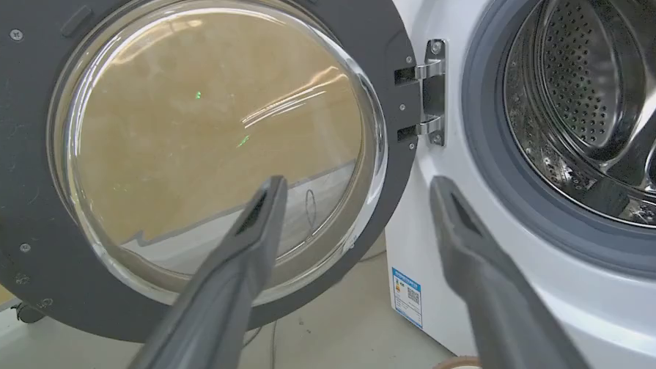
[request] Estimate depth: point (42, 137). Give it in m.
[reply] 0.296 m
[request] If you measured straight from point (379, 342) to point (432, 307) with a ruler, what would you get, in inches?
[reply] 6.0 in
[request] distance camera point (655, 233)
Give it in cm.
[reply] 33.7 cm
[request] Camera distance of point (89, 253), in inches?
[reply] 13.6 in
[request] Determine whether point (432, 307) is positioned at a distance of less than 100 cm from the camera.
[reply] yes
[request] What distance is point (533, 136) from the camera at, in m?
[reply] 0.671 m
